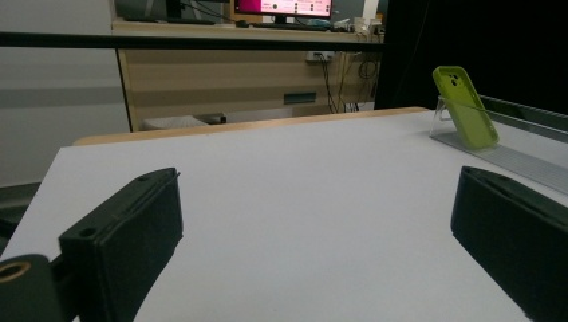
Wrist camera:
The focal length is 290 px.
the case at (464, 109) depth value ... 45 centimetres
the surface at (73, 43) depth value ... 91 centimetres
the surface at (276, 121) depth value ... 62 centimetres
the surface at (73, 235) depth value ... 6 centimetres
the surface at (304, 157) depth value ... 42 centimetres
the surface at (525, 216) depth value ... 7 centimetres
